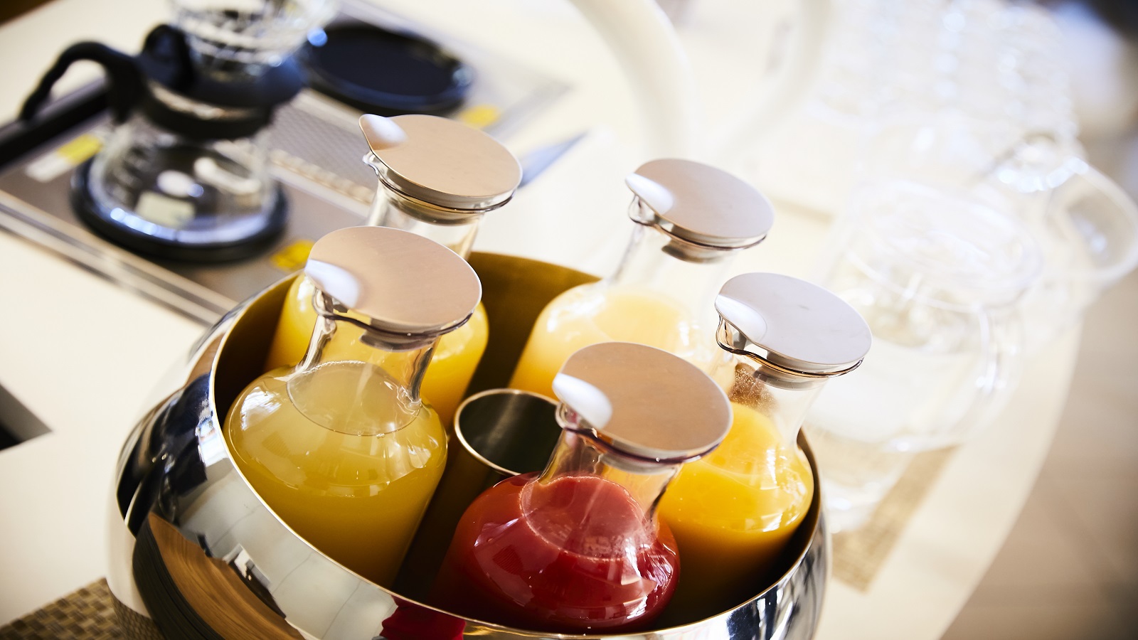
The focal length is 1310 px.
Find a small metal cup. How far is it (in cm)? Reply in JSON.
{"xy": [477, 468], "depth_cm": 66.5}
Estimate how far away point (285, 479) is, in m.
0.59
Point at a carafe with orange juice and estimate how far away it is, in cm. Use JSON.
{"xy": [358, 404], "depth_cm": 59.9}
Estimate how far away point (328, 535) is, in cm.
60.7
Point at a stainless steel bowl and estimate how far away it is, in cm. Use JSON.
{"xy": [299, 584], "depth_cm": 56.3}
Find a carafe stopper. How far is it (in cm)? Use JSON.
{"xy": [644, 400], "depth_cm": 55.3}
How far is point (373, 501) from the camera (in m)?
0.60
